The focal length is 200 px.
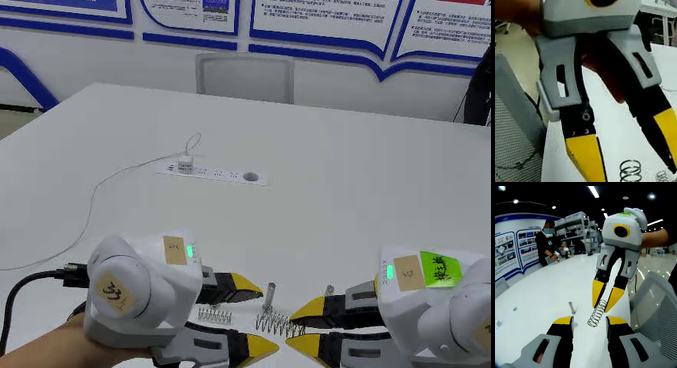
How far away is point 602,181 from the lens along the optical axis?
0.122 metres

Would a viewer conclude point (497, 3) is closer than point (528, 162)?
Yes

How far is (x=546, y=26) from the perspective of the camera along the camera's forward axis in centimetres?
14.5

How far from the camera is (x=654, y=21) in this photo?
2.313 metres

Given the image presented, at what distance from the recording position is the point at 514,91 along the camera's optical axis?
1.041ft

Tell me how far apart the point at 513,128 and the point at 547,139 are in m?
0.066

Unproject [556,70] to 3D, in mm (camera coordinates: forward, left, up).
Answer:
(149, 22, 16)

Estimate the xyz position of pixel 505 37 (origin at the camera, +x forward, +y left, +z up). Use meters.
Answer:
(3.023, 1.370, 0.894)

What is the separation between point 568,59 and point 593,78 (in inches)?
14.89

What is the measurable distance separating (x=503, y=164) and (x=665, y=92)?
418 millimetres

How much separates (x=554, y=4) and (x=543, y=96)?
0.064 m

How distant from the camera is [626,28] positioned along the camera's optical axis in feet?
0.542

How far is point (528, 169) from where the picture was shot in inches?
12.63

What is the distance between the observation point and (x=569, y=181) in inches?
10.86

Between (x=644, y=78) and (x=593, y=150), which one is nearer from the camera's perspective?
(x=593, y=150)

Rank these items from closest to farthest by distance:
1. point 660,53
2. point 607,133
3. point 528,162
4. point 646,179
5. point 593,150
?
point 593,150 → point 646,179 → point 528,162 → point 607,133 → point 660,53

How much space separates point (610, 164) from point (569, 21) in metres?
0.241

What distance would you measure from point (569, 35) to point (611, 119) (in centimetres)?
26.8

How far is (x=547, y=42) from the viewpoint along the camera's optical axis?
0.156m

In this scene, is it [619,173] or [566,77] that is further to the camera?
[619,173]

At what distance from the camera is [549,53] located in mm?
152

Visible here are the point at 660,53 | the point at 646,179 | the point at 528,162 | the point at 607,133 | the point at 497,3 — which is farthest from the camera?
the point at 660,53

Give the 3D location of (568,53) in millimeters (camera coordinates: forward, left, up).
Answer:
(154, 15, 29)
